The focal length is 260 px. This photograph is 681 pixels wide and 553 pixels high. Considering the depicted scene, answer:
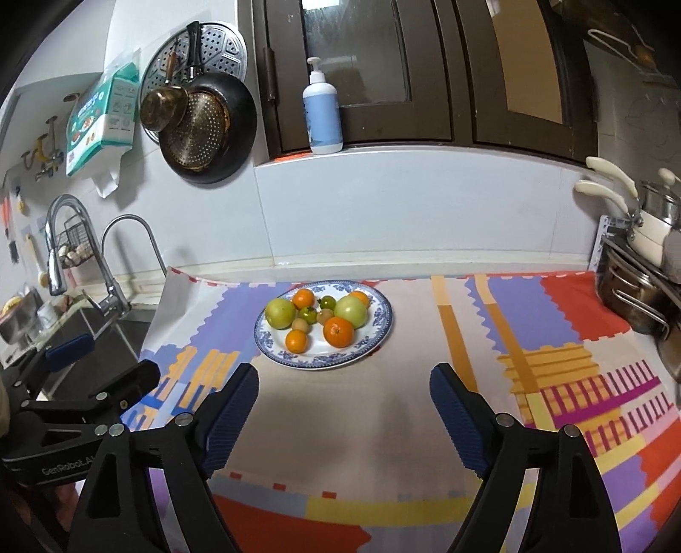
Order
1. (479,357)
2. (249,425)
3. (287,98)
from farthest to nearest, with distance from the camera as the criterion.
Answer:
(287,98) → (479,357) → (249,425)

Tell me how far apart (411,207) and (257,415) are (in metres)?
0.399

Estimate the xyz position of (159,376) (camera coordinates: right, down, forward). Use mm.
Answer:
(-111, 50, 123)

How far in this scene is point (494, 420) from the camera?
70mm

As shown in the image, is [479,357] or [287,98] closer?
[479,357]

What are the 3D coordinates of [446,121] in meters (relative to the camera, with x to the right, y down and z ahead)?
(0.191, -0.320, 0.388)

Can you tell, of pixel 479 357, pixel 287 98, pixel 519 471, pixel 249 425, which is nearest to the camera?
pixel 519 471

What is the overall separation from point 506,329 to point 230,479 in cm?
41.9

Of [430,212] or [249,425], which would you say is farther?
[430,212]

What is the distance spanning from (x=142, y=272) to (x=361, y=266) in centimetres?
62.0

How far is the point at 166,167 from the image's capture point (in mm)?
422

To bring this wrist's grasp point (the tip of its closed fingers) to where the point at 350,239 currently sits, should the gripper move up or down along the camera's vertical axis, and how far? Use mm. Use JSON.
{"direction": "up", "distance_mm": 134}

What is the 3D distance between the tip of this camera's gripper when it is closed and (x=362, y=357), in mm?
222

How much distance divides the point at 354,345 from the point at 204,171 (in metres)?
0.402

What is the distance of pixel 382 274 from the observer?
1.606ft

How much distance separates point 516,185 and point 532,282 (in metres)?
0.193

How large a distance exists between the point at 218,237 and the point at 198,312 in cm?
16.4

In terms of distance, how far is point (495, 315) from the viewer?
14.86 inches

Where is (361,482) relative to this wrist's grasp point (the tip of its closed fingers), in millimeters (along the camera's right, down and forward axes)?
(15, 142, 70)

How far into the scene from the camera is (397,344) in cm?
35.7

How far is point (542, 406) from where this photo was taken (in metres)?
0.225

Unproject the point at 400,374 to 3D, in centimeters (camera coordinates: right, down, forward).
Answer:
(7.0, 10.2, 31.0)

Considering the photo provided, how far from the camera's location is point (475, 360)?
1.015 feet

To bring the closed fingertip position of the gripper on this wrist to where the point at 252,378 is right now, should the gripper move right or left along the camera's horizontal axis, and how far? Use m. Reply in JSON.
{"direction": "left", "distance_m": 0.042}

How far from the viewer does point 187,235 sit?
51.0 centimetres

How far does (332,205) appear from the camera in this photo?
44.5 cm

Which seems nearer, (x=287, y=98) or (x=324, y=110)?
(x=324, y=110)
